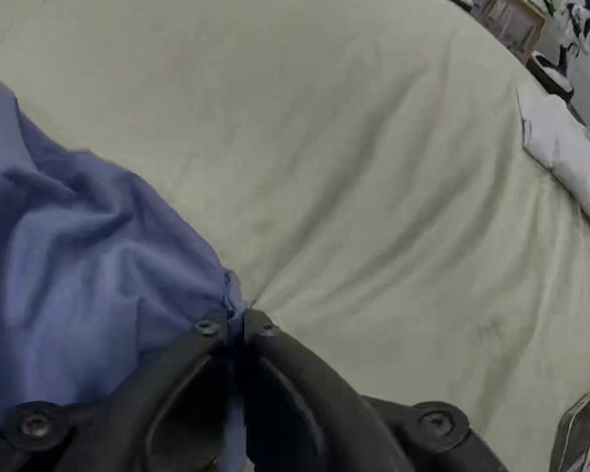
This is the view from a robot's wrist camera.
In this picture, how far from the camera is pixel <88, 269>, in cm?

approximately 10.9 cm

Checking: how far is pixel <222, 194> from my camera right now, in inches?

approximately 6.1 in

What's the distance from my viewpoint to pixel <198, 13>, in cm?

approximately 23.6 cm

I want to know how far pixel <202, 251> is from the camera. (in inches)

approximately 4.8 in

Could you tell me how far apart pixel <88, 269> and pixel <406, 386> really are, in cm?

approximately 17.6 cm

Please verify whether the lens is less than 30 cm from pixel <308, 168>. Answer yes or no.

yes

